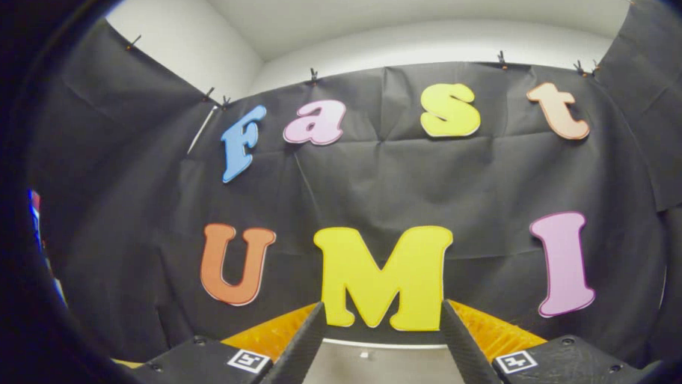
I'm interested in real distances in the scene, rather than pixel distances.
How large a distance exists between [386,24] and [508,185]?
168.2 cm

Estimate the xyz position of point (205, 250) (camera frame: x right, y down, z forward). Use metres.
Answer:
(-0.497, 0.225, 0.726)

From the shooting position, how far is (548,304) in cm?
32.1

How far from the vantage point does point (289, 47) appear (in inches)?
66.80

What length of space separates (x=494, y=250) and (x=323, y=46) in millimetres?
1932

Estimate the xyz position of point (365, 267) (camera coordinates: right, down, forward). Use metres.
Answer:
(0.054, 0.207, 0.548)

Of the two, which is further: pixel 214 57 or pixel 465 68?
pixel 214 57

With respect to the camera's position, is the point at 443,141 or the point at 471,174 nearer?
the point at 471,174

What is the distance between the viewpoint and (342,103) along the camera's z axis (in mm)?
813

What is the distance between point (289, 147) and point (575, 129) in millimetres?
939

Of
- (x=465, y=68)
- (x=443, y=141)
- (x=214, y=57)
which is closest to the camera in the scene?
(x=443, y=141)

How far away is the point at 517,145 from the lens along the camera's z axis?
51.8 cm

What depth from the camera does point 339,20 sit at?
1386 millimetres

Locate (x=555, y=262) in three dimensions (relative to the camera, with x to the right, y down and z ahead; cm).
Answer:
(48.0, 18.8, 35.5)

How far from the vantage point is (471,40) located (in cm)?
102.8

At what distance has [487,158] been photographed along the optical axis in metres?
0.548

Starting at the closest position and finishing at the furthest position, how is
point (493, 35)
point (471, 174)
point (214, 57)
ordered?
point (471, 174)
point (493, 35)
point (214, 57)

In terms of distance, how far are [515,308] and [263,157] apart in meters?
0.910

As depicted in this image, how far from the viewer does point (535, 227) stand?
0.416 meters

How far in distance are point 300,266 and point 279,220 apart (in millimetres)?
167

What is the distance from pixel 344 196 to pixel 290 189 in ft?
0.590

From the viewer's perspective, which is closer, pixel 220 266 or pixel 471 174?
pixel 471 174

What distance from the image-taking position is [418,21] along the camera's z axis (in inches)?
50.31
